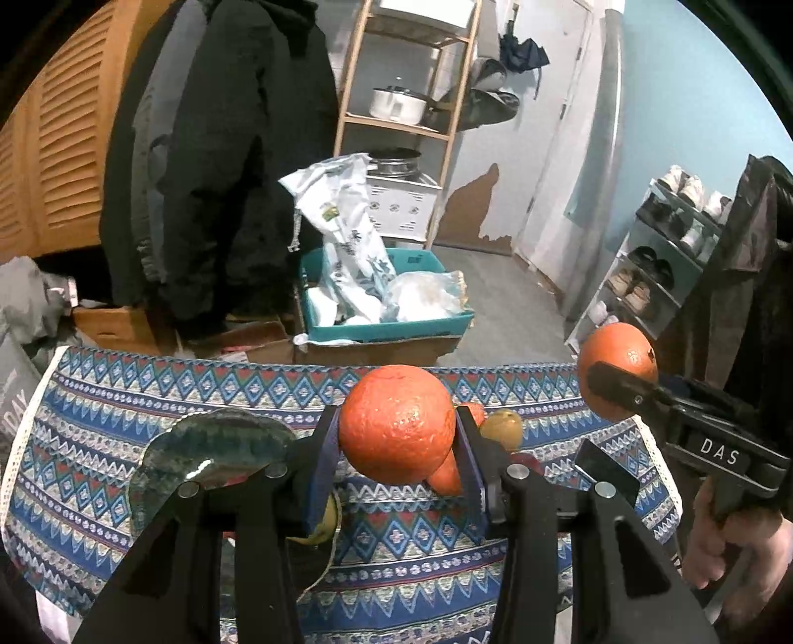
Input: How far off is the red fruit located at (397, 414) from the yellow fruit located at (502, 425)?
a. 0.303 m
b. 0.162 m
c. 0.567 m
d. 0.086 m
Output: a
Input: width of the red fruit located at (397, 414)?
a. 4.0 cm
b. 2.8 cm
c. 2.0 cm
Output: a
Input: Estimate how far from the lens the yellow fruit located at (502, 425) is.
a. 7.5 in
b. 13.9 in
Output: b
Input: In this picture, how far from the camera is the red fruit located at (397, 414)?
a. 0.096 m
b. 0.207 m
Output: a
